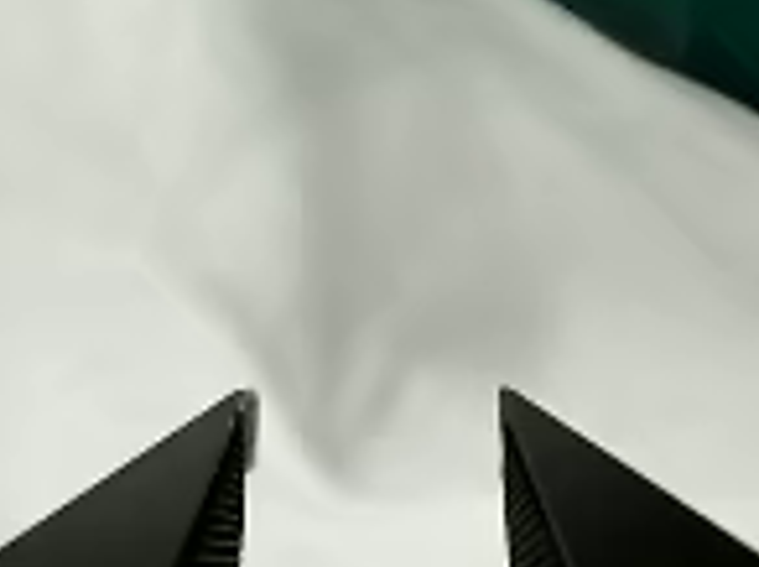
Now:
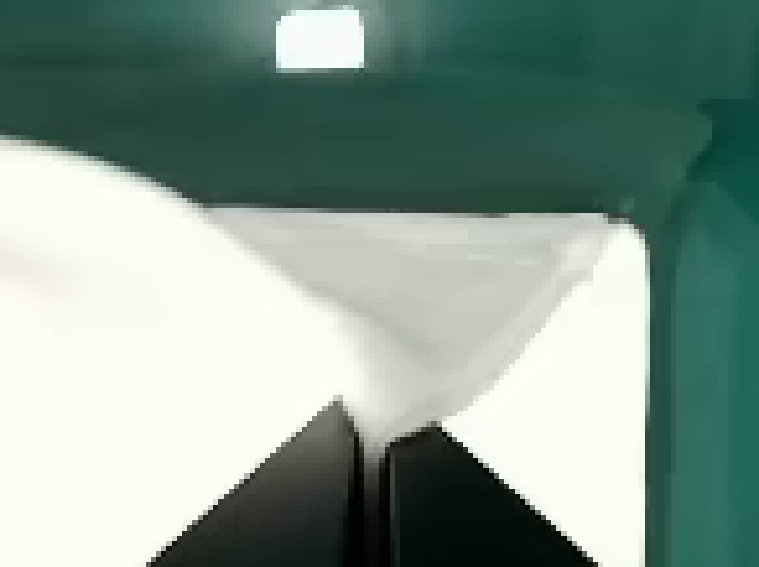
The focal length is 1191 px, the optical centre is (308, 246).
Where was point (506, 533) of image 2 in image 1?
on the gripper
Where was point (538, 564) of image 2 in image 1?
on the gripper
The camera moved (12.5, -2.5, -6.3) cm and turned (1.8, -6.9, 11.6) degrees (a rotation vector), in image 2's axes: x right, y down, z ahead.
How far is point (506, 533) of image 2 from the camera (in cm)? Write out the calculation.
In image 1: it moves with the camera, so can't triangulate
Depth by eye ≈ 12.1 cm
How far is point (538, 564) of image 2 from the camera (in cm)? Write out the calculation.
In image 1: it moves with the camera, so can't triangulate
Depth by eye ≈ 11.5 cm
